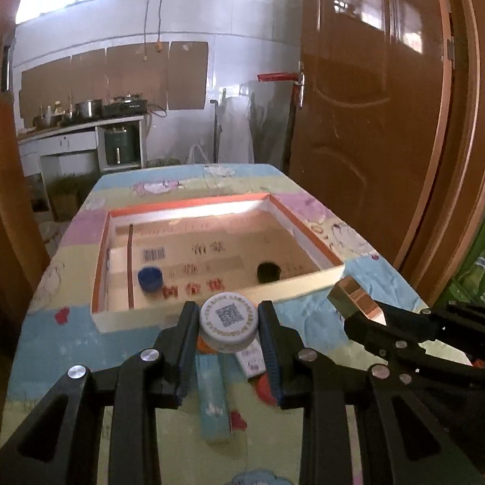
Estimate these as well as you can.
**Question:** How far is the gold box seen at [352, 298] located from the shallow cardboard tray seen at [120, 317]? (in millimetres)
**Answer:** 204

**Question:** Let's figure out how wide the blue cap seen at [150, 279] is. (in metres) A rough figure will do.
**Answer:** 0.03

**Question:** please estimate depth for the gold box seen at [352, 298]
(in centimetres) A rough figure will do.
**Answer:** 15

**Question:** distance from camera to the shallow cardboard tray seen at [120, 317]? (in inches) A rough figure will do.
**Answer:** 8

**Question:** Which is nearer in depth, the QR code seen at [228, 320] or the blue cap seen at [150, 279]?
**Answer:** QR code

